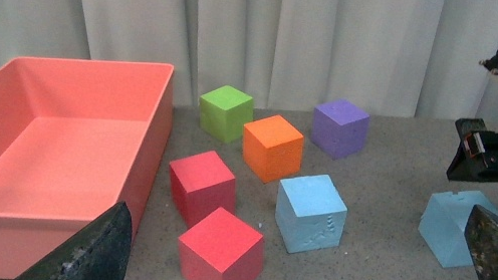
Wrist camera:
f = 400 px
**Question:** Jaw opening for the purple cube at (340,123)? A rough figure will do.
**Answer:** About 3 inches

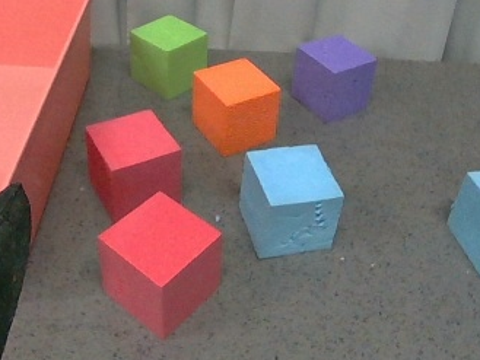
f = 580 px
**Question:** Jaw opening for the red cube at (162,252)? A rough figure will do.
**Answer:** About 3 inches

